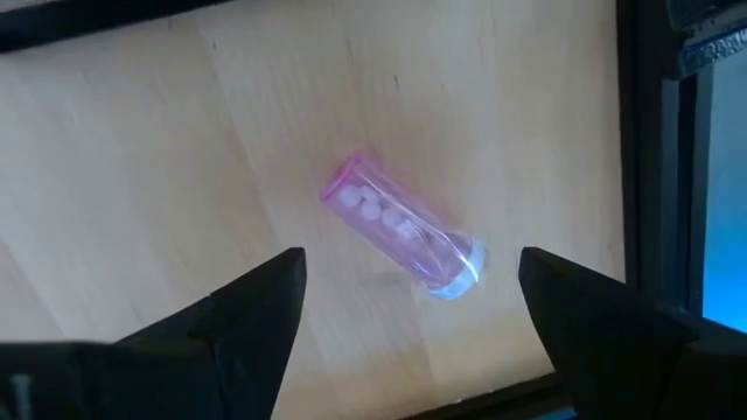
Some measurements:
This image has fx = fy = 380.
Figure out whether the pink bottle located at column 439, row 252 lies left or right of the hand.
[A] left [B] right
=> B
